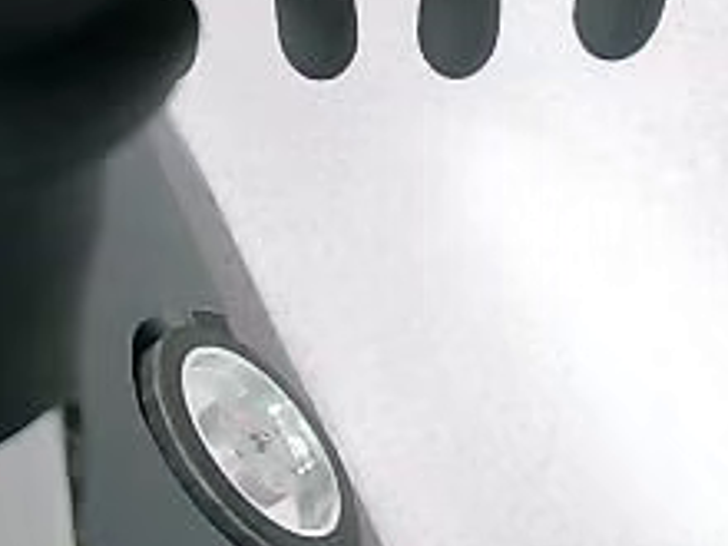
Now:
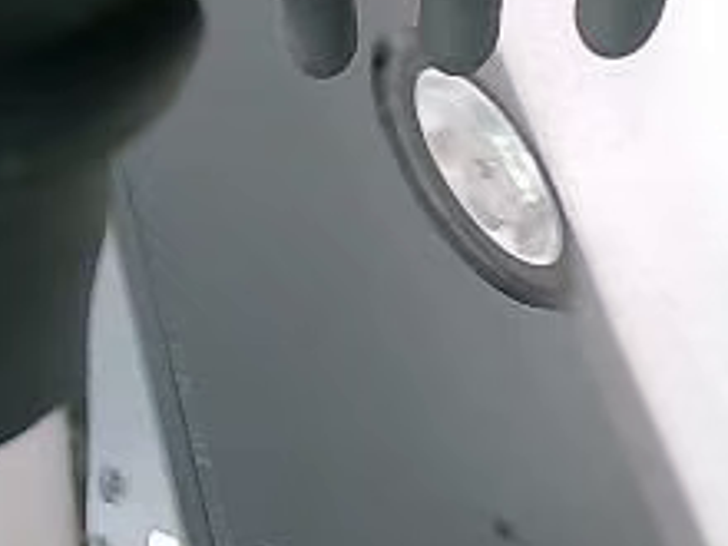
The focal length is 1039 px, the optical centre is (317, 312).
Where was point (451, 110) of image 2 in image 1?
[222, 385]
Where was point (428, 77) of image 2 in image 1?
[197, 355]
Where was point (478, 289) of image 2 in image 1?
out of view
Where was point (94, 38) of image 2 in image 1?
on the gripper
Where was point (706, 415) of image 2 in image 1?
out of view
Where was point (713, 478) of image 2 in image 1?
out of view
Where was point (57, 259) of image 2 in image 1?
on the gripper
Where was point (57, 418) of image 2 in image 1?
on the gripper
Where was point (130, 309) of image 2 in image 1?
out of view
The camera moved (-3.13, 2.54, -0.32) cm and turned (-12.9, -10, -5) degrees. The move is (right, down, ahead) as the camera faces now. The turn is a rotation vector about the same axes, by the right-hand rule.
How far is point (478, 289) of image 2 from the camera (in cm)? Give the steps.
Same point in image 1: out of view, so can't triangulate
Depth ≈ 56.2 cm
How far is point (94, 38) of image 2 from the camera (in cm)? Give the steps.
Same point in image 1: it moves with the camera, so can't triangulate
Depth ≈ 5.9 cm
